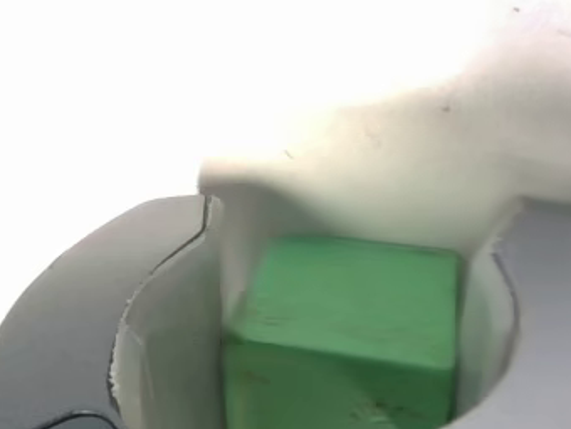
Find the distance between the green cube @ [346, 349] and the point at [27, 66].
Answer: 96 mm
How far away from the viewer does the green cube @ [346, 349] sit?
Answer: 113 mm
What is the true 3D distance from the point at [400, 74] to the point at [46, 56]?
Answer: 77 mm
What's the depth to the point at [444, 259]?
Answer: 138 mm
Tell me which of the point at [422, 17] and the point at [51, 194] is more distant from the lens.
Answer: the point at [51, 194]
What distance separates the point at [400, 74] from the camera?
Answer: 129 mm
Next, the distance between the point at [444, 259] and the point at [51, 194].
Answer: 96 mm
